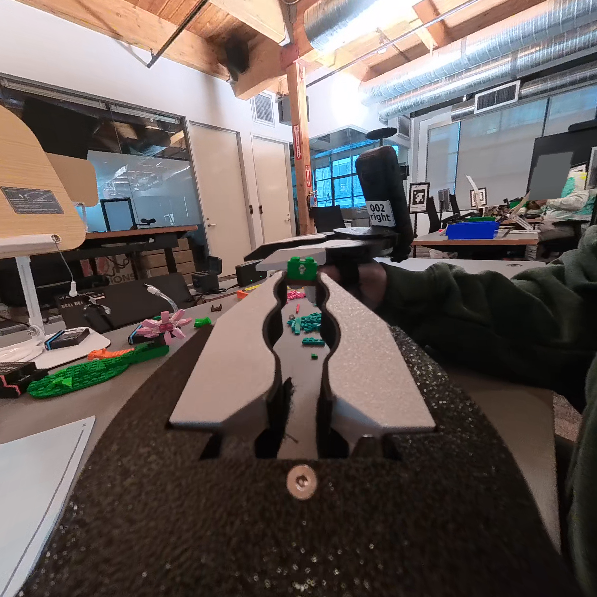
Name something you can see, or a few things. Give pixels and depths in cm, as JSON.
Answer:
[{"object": "pink flower", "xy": [165, 327], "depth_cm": 33.3}, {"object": "green leaf-shaped build", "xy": [76, 373], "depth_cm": 30.3}, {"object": "small green brick", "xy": [301, 268], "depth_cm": 14.1}]

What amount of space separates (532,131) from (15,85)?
7.505m

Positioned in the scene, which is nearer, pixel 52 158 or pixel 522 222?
pixel 52 158

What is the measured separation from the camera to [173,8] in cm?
319.9

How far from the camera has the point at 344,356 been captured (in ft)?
0.270

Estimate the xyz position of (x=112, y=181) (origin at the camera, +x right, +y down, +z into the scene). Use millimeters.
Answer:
(-2363, -1484, 3346)

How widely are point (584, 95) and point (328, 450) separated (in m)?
7.134

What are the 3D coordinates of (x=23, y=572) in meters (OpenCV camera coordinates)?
(-0.135, 0.136, 0.127)

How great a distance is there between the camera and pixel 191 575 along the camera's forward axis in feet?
0.127

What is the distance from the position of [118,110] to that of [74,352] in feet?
13.932

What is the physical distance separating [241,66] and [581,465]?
5195mm

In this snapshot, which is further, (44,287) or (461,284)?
(44,287)

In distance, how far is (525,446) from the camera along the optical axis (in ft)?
0.585

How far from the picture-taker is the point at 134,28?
315.0 cm

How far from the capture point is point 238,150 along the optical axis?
14.977 ft

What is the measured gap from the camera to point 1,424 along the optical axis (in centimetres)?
24.6

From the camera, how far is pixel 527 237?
1.630m

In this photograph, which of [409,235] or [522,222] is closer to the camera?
[409,235]
